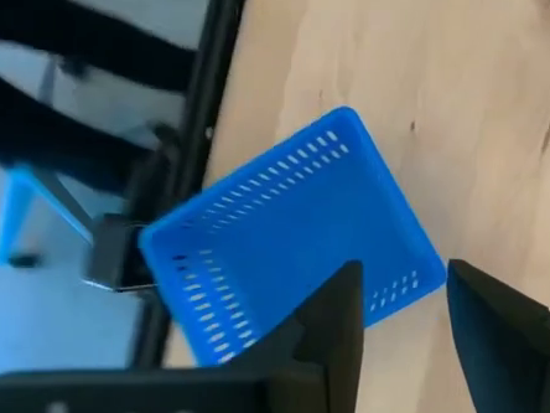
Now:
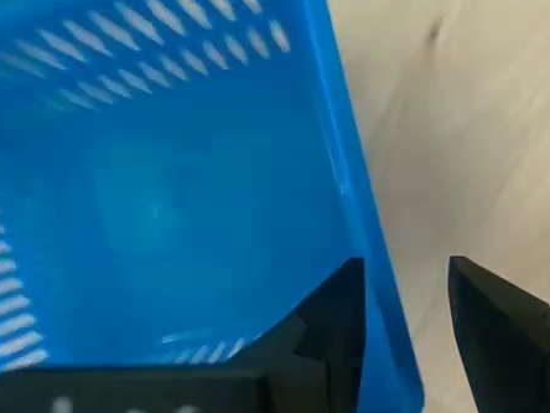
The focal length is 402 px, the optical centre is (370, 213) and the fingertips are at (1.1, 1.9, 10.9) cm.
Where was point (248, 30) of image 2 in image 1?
[330, 150]
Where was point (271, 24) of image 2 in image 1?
[340, 145]
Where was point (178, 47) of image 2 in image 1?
[294, 171]
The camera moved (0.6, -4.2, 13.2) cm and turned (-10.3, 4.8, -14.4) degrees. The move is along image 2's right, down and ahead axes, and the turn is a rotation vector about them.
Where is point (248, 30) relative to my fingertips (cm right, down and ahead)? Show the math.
In image 1: (330, 150)
Lens distortion: small
Corrected for the turn = (330, 150) rotated by (10.3, -4.8, 14.4) degrees = (321, 60)
Parallax in x = 321 - 248 = 73 px
Pixels from centre = 321 - 370 = -49 px
Depth = (focal length * move right - pixels from centre * move ahead) / parallax = (402 * 0.6 - (-49) * 13.2) / 73 = (241.2 - (-646.8)) / 73 = 888 / 73 = 12.2 cm
Right of the camera = (x - centre x) * depth / focal length = (248 - 370) * 12.2 / 402 = -3.7 cm
Down from the camera = (y - centre y) * depth / focal length = (30 - 213) * 12.2 / 402 = -5.6 cm
Offset = (right, down, depth) - fingertips = (-3.7, -5.6, 12.2) - (1.1, 1.9, 10.9) = (-4.8, -7.5, 1.3) cm
Between the fingers? no
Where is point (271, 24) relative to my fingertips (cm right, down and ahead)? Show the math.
In image 1: (340, 145)
Lens distortion: small
Corrected for the turn = (340, 145) rotated by (10.3, -4.8, 14.4) degrees = (332, 57)
Parallax in x = 332 - 271 = 61 px
Pixels from centre = 332 - 370 = -38 px
Depth = (focal length * move right - pixels from centre * move ahead) / parallax = (402 * 0.6 - (-38) * 13.2) / 61 = (241.2 - (-501.6)) / 61 = 742.8 / 61 = 12.2 cm
Right of the camera = (x - centre x) * depth / focal length = (271 - 370) * 12.2 / 402 = -3.0 cm
Down from the camera = (y - centre y) * depth / focal length = (24 - 213) * 12.2 / 402 = -5.7 cm
Offset = (right, down, depth) - fingertips = (-3.0, -5.7, 12.2) - (1.1, 1.9, 10.9) = (-4.1, -7.6, 1.3) cm
Between the fingers? no
